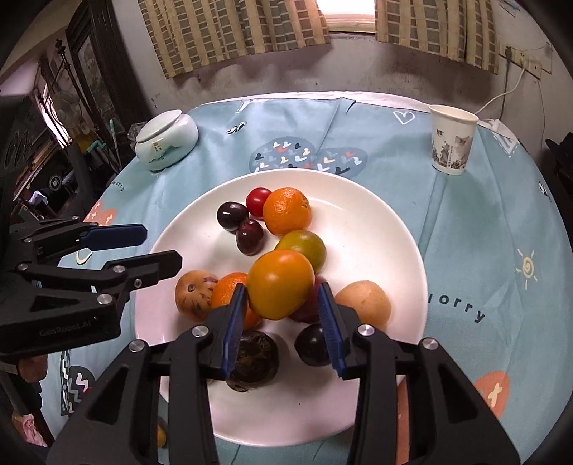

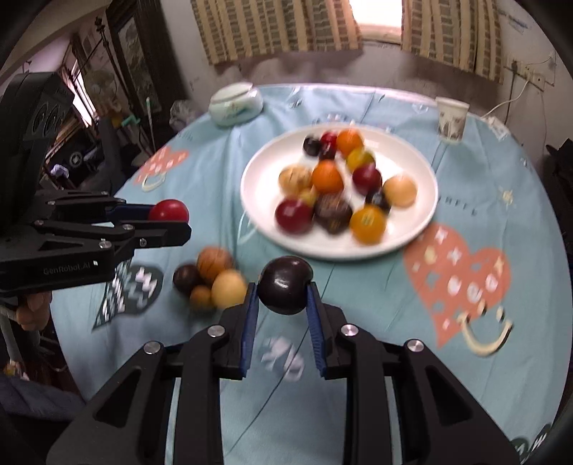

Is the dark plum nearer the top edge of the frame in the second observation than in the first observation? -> no
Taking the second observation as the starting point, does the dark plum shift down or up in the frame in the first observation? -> up
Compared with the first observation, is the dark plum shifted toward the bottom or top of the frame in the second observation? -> bottom
